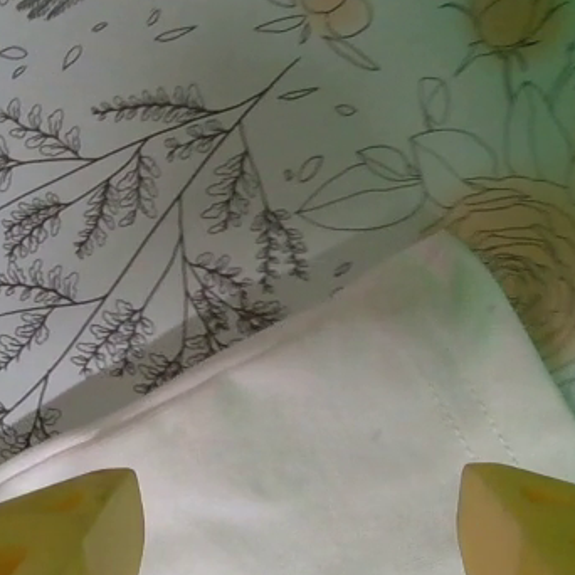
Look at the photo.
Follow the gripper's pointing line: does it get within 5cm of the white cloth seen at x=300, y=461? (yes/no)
yes
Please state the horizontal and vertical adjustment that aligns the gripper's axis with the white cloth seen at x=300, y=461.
0.1cm right and 2.3cm down
